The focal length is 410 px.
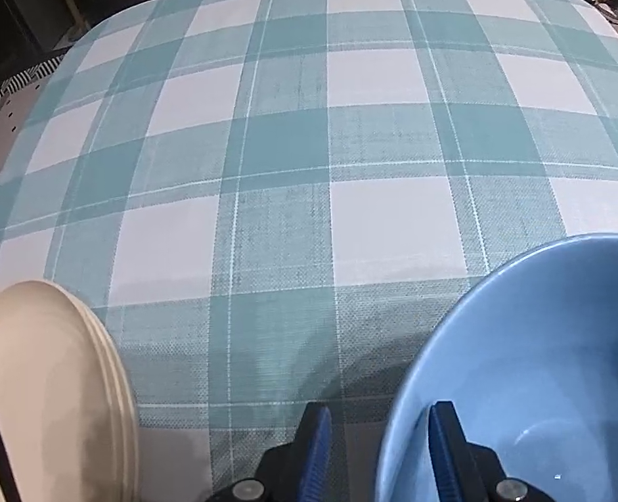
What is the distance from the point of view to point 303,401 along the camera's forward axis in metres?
0.196

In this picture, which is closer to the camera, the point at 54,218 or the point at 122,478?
the point at 122,478

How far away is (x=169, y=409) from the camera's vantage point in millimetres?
203

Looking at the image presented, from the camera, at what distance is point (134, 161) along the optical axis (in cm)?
29.2

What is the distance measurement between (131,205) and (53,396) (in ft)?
0.460

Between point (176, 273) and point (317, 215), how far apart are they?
0.305ft

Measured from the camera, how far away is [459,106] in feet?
0.903

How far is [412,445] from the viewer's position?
0.342ft

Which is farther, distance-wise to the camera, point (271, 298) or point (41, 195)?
point (41, 195)

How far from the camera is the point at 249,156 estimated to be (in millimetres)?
275

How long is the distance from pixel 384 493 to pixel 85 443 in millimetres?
191

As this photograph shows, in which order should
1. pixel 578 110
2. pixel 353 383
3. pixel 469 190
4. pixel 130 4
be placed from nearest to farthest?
pixel 353 383
pixel 469 190
pixel 578 110
pixel 130 4

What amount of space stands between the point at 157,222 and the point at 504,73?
29.4cm

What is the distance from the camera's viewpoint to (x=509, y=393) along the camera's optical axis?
0.463 feet

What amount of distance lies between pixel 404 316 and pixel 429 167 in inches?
4.08

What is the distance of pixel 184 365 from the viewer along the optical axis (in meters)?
0.214

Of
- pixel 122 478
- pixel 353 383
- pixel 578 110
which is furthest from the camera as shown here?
pixel 578 110

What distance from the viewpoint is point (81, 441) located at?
0.193m

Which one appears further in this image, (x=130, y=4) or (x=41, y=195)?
(x=130, y=4)

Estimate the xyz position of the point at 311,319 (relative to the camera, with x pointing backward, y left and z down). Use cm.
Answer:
(-21.5, -0.1, 3.6)

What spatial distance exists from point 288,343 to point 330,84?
20.3 cm

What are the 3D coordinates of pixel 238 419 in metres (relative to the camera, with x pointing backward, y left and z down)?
(-0.196, 0.039, 0.086)

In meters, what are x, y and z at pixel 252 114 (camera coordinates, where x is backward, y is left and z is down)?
(-0.295, 0.045, -0.104)
